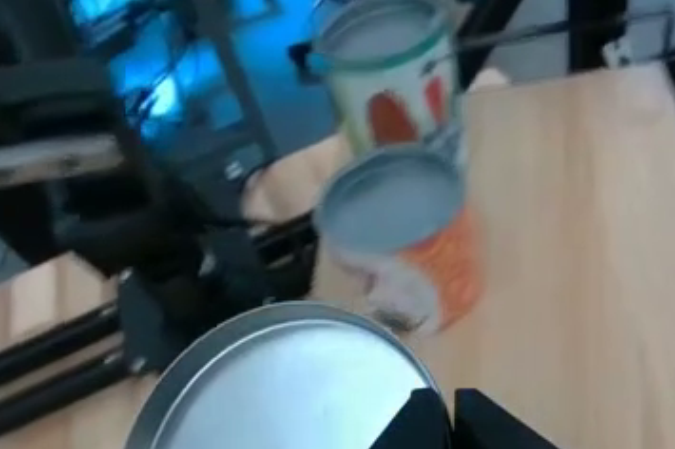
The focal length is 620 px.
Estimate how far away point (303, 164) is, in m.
0.590
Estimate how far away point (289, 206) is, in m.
0.558
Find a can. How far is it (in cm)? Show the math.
Location: (394, 221)
Endpoints: (363, 156), (453, 321)
Apparent size = √((453 - 363)² + (321 - 156)²) = 188 px
True size ≈ 8.1 cm
Depth = focal length × true size / apparent size = 620 × 8.1 / 188 = 26.7 cm
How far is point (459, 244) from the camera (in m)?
0.245
